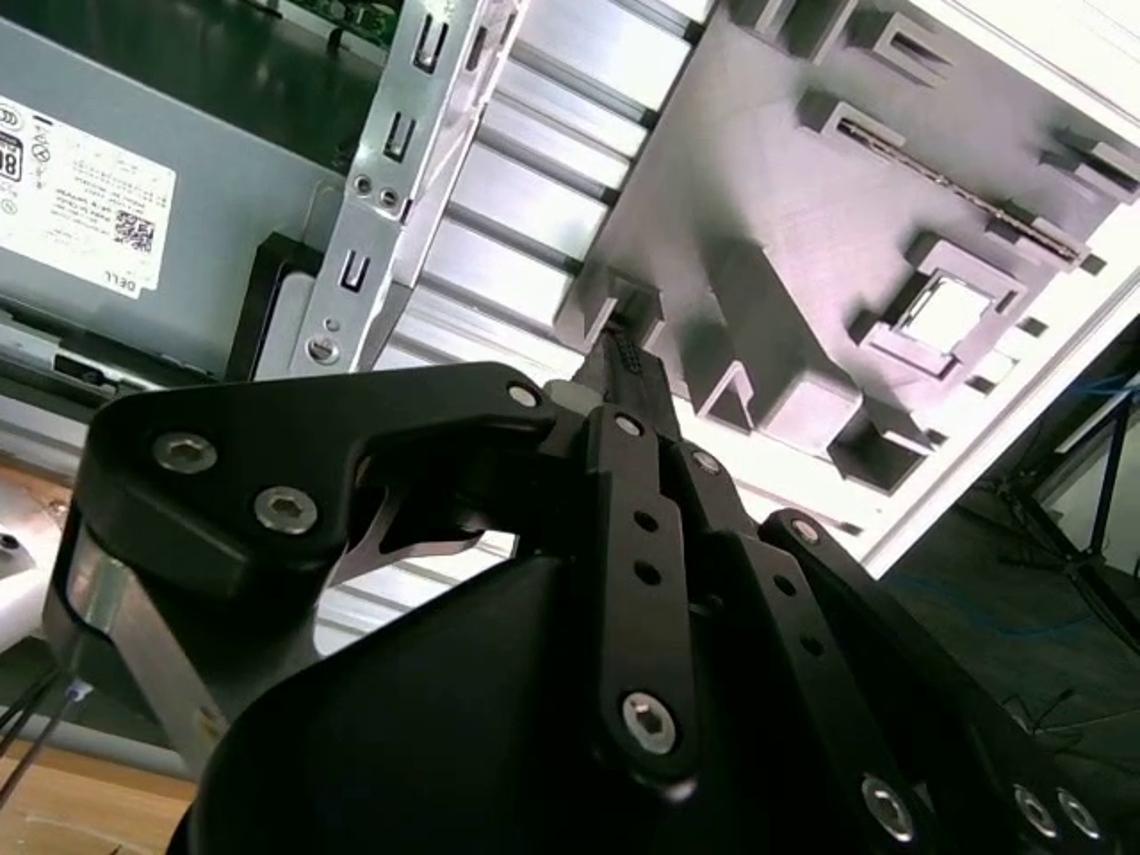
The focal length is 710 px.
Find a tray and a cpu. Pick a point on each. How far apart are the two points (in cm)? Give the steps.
Tray: pixel (802, 198), depth ~ 34.0 cm
Cpu: pixel (939, 312), depth ~ 35.7 cm
Gap in the image plane ~ 9.2 cm
Depth gap = 35.7 - 34.0 = 1.7 cm
Total distance = sqrt(gap in the image plane**2 + depth gap**2) = sqrt(9.2**2 + 1.7**2) = 9.4 cm
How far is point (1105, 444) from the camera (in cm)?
125.1
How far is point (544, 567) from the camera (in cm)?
9.0
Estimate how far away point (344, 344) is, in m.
0.20
